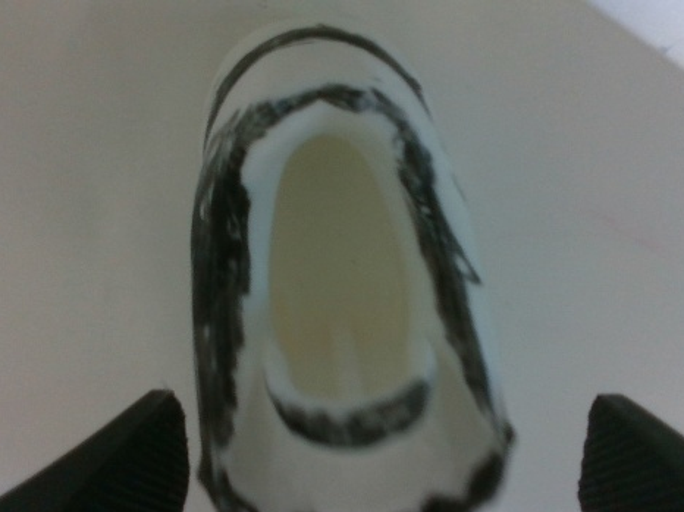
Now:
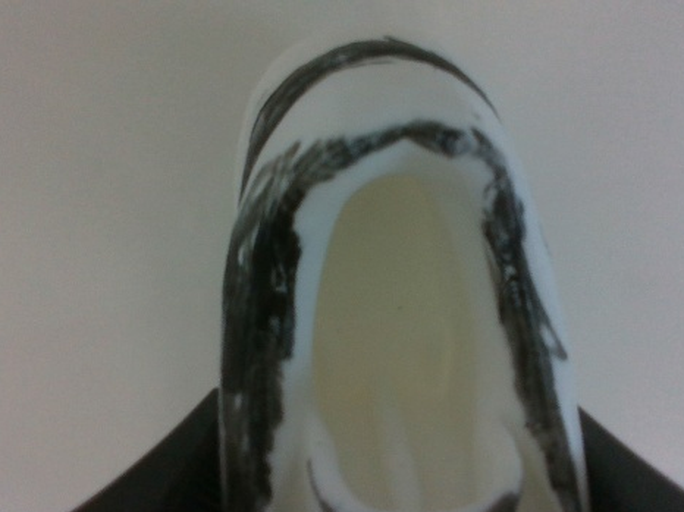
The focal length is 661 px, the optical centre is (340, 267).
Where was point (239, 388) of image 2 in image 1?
on the gripper
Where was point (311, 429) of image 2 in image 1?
moved
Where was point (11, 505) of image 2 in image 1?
out of view
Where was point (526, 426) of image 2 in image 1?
on the gripper
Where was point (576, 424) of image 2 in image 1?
on the gripper
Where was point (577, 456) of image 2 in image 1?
on the gripper
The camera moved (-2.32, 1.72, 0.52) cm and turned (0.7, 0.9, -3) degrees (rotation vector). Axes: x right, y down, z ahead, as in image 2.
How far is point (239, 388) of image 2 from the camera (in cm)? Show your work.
In image 1: it moves with the camera, so can't triangulate
Depth by eye ≈ 8.8 cm
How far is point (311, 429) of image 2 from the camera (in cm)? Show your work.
In image 1: it moved, so can't triangulate
Depth by eye ≈ 8.3 cm
